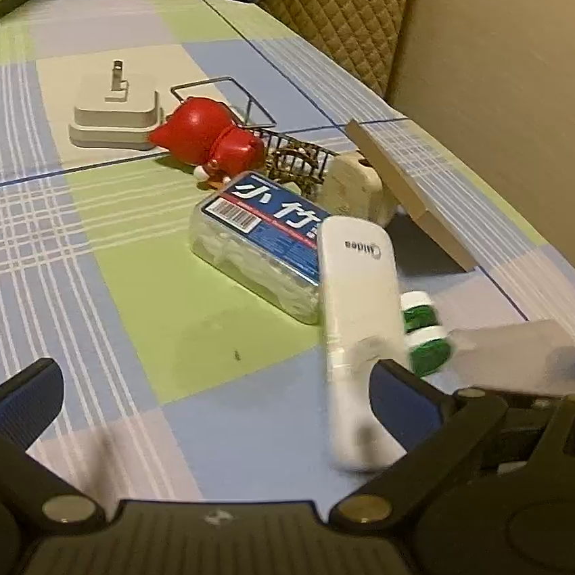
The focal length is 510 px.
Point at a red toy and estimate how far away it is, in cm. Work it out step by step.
Pixel: (202, 133)
Endpoints: (190, 164), (234, 119)
Span in the image = √((234 − 190)² + (164 − 119)²) = 63 px
Actual span ≈ 4.1 cm
Depth = focal length × actual span / span in the image = 510 × 4.1 / 63 = 33.2 cm
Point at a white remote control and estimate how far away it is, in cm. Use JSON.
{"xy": [360, 289], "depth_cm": 21.1}
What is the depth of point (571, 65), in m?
0.645
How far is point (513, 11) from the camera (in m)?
0.710
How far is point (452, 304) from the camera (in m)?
0.274
